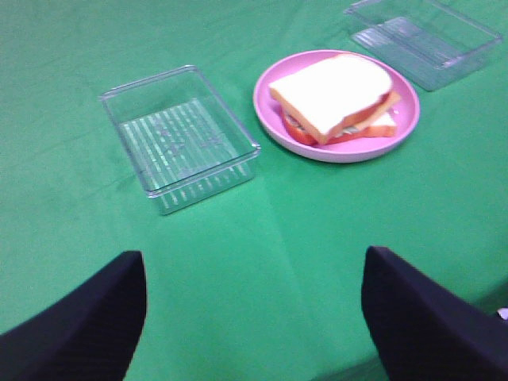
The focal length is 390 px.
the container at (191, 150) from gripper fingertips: 39.1 cm.
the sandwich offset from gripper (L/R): 10.8 cm to the right.
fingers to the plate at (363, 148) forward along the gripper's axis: 35.9 cm.
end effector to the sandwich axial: 37.6 cm.
